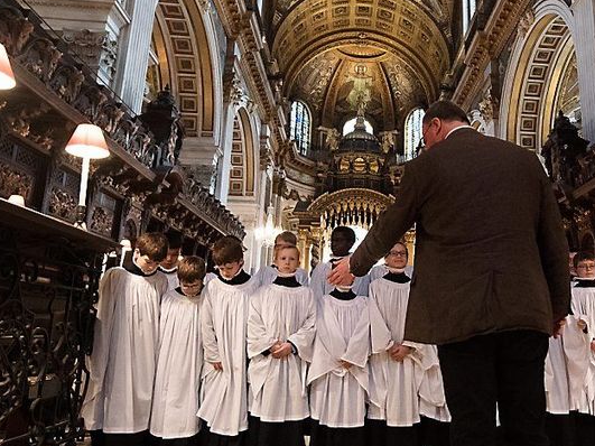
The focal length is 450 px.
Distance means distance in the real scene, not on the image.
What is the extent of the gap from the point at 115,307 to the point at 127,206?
6315 mm

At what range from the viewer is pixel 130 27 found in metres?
8.33

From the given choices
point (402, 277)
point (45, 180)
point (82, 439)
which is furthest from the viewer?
point (45, 180)

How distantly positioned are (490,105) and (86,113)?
11641 millimetres

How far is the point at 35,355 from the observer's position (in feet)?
7.77

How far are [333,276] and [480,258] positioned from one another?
622 millimetres

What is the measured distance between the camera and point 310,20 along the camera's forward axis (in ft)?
74.1

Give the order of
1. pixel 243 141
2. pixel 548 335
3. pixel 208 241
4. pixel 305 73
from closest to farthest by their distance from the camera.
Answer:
1. pixel 548 335
2. pixel 208 241
3. pixel 243 141
4. pixel 305 73

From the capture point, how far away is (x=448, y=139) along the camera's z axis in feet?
5.54

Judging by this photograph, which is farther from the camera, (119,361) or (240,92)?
(240,92)

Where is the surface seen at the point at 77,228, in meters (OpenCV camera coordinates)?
(-1.08, 0.05, 2.59)

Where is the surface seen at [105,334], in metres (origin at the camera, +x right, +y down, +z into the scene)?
(-1.14, 0.71, 3.02)

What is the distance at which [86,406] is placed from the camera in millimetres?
2903

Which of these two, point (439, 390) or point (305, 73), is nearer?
point (439, 390)

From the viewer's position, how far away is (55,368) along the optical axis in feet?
8.30

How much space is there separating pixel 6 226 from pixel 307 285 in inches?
73.4

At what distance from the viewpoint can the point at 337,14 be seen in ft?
74.6

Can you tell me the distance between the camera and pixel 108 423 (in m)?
2.88

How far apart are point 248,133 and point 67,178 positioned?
1045 centimetres

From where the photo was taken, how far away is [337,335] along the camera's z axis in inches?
127

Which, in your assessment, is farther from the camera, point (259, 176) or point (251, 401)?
point (259, 176)

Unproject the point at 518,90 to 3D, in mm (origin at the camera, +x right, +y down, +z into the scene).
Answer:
(6675, -3968, 12834)

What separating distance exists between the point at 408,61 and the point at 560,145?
54.3 ft
